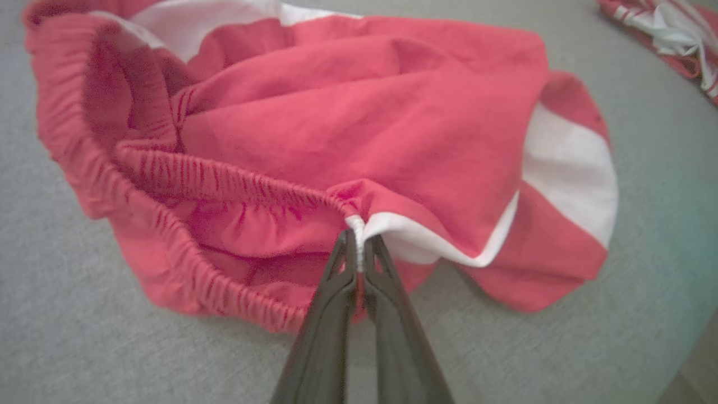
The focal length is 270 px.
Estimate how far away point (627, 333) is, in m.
0.149
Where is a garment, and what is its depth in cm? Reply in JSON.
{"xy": [260, 124], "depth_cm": 12.9}
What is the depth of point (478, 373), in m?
0.127
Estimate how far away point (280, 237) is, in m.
0.117
